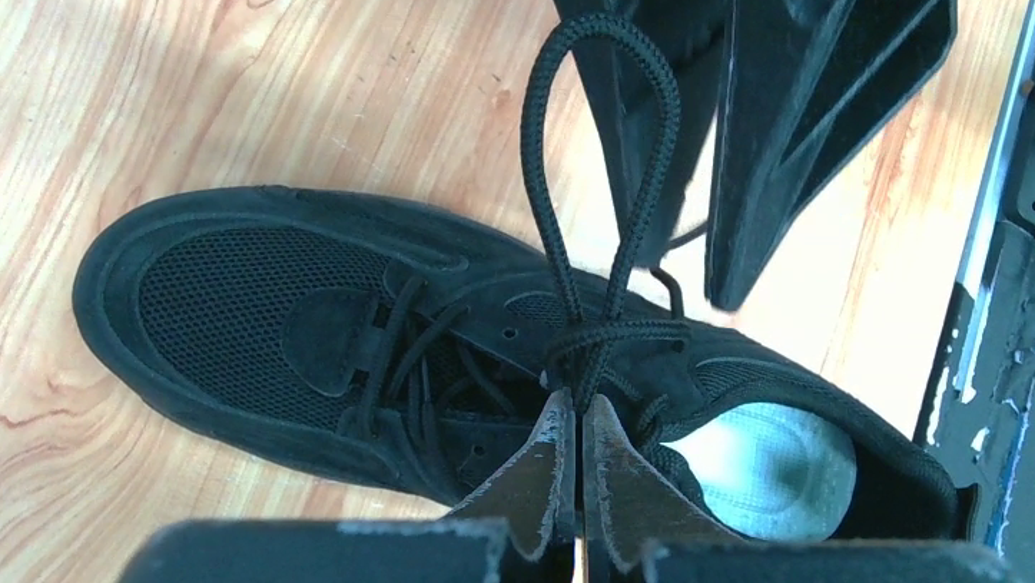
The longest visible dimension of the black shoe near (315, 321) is 12.5 cm.
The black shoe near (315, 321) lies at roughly 16.7 cm from the camera.
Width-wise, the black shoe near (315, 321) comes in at 8.6 cm.
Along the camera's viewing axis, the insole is 24.0 cm out.
